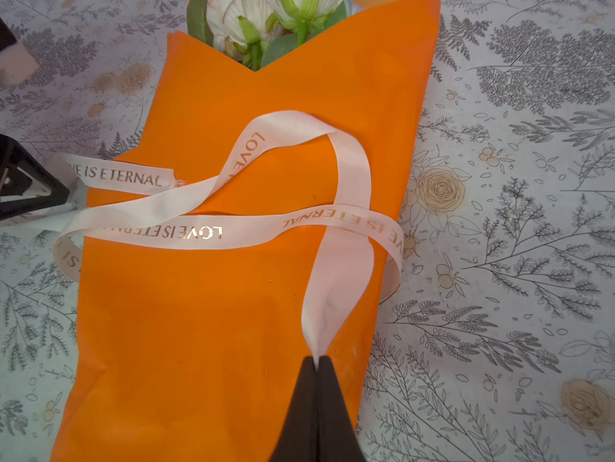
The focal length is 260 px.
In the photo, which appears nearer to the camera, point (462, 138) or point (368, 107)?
point (368, 107)

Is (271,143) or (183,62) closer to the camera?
(271,143)

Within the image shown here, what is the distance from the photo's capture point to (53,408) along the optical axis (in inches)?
8.70

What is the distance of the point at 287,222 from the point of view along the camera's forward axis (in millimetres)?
192

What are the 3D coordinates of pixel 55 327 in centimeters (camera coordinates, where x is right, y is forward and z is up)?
(-22.3, 24.2, -7.9)

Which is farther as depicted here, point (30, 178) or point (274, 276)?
point (30, 178)

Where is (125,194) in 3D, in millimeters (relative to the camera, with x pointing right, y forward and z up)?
(-151, 222, 29)

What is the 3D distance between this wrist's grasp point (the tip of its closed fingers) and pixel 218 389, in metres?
0.106

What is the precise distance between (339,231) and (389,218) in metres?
0.036

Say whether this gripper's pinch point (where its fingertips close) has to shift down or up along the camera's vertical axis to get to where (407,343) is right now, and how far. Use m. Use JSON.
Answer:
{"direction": "down", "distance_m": 0.029}

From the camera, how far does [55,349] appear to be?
23.5 cm

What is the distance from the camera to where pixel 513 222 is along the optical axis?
19.8 cm

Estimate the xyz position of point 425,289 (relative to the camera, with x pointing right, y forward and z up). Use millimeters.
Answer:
(91, 196, -42)

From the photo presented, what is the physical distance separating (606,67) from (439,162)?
176 millimetres

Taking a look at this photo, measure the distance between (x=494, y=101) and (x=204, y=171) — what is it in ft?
0.875

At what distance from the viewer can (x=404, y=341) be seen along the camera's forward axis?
0.188 metres

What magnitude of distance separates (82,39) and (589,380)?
0.627 metres

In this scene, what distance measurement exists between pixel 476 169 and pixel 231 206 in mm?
207

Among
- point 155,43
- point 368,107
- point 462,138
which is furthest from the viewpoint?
point 155,43

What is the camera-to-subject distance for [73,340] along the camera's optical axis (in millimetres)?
235

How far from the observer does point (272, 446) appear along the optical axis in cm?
15.6

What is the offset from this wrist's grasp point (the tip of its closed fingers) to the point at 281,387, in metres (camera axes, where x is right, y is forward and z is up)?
(-0.019, 0.071, -0.044)

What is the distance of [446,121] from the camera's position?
0.764 feet

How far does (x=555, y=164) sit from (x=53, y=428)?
0.450 metres

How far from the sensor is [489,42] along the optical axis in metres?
0.249

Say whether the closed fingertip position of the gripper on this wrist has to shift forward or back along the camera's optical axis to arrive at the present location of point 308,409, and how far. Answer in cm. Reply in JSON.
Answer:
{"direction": "back", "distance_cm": 2.5}

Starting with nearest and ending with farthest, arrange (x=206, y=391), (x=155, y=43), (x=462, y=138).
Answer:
(x=206, y=391) < (x=462, y=138) < (x=155, y=43)
